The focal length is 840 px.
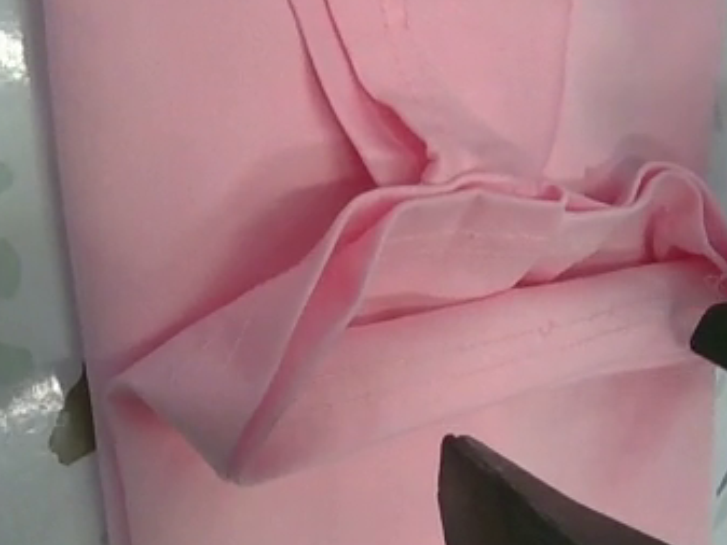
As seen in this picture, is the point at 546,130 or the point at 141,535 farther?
the point at 546,130

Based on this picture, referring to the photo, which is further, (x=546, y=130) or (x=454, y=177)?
(x=546, y=130)

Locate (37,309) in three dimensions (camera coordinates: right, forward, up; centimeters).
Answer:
(-6.5, 16.0, -0.7)

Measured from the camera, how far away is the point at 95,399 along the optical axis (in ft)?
0.561

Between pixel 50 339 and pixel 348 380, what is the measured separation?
0.064m

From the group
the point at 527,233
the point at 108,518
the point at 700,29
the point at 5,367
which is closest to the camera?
the point at 5,367

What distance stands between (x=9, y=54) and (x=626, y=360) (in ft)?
0.604

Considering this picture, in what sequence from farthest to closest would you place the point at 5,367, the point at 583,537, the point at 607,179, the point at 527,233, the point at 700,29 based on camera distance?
the point at 700,29 > the point at 607,179 > the point at 527,233 > the point at 5,367 > the point at 583,537

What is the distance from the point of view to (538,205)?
0.201m

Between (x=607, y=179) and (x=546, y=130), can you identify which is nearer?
(x=546, y=130)

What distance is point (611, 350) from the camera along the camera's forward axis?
24.3 centimetres

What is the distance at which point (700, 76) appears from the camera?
0.298 metres

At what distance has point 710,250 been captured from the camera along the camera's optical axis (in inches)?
10.39

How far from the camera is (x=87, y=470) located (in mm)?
173

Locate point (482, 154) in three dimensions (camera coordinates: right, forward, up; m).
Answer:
(0.028, 0.207, 0.028)

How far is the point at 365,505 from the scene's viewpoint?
228 mm

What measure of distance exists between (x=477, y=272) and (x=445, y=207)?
0.027 meters

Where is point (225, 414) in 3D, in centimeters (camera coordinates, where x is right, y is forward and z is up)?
(-2.6, 15.5, -2.7)

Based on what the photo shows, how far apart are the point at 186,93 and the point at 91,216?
3.3 cm

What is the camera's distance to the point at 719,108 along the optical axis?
313 millimetres

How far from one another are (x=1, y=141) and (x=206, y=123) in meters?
0.044

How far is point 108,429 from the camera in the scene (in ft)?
0.563

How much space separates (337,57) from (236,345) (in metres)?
0.075
